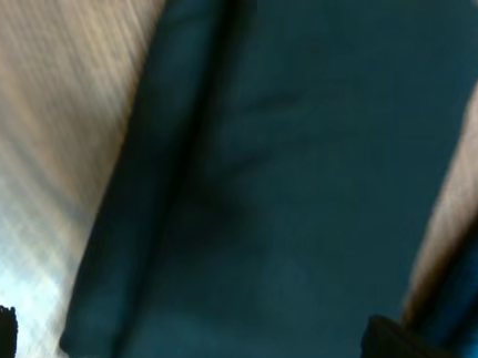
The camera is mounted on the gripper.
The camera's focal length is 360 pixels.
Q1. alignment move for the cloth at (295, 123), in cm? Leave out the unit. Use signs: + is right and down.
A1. 4.7, -3.4

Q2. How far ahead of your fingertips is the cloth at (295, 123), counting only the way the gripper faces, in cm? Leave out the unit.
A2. 8.3

